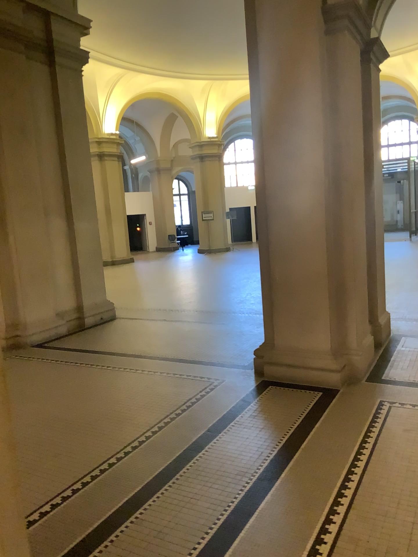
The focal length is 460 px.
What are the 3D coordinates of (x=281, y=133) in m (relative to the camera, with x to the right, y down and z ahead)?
(0.64, -1.22, 4.05)

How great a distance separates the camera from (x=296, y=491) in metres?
2.56

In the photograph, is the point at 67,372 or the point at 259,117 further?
the point at 67,372

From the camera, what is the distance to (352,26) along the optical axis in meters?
4.11

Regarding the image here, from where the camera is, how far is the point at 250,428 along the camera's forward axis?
3.36 m

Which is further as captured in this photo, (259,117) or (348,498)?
(259,117)

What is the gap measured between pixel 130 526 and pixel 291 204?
282 centimetres

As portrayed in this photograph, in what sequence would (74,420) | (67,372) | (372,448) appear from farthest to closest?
(67,372) → (74,420) → (372,448)

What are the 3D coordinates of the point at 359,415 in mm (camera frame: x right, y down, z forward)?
(1122, 1064, 3434)

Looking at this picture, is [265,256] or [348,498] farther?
[265,256]

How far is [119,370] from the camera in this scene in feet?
16.0

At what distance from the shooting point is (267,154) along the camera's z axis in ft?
13.6

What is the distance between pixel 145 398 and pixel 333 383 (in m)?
1.64

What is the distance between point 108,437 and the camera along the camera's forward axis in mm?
3383

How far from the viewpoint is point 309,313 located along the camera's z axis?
4.18 m

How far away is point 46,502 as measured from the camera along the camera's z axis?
2.59 metres

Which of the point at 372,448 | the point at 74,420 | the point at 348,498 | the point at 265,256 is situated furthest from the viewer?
the point at 265,256

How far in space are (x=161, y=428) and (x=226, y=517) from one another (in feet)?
3.85

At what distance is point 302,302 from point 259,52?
2.24 metres

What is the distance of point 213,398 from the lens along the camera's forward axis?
398 cm

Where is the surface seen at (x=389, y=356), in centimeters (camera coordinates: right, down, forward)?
(182, 85, 464)

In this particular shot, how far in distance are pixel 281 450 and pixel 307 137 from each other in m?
2.53

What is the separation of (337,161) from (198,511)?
2947mm
